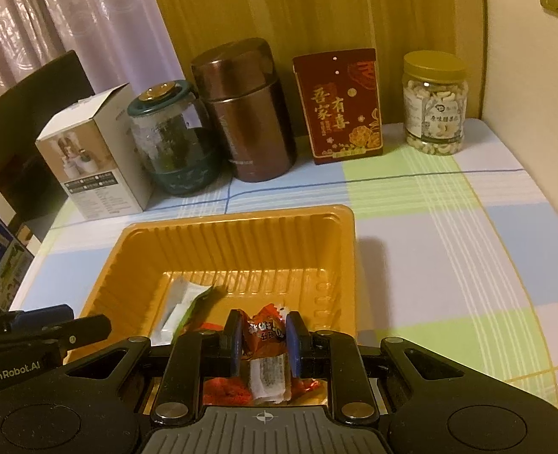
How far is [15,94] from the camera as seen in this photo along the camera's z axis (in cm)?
48.8

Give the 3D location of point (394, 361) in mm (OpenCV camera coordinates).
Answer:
(31, 35, 75)

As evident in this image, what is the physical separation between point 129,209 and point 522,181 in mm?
611

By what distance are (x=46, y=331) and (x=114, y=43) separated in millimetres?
1406

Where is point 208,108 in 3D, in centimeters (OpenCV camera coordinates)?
(-9.6, -16.6, 41.3)

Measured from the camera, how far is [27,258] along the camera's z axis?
75.6 cm

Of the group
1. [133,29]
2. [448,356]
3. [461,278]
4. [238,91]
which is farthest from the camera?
[133,29]

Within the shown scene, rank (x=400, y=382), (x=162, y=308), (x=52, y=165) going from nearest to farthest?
(x=400, y=382) < (x=162, y=308) < (x=52, y=165)

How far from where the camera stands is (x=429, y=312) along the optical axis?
27.4 centimetres

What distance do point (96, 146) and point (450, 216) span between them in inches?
18.94

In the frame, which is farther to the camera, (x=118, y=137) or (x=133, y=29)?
(x=133, y=29)

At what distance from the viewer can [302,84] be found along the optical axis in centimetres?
37.6

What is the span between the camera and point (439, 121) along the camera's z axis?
39.1 cm

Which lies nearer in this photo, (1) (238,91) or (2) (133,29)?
(1) (238,91)

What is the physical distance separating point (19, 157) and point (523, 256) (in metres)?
1.031

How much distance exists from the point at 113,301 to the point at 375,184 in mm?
359

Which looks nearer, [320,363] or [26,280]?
[320,363]

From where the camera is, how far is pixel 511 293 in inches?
10.25

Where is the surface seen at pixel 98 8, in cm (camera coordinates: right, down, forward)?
(-76.3, -96.2, 96.4)

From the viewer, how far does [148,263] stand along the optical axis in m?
0.371

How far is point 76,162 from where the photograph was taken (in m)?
0.409

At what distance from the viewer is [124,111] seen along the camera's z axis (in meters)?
0.430

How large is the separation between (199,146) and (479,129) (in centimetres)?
47.2
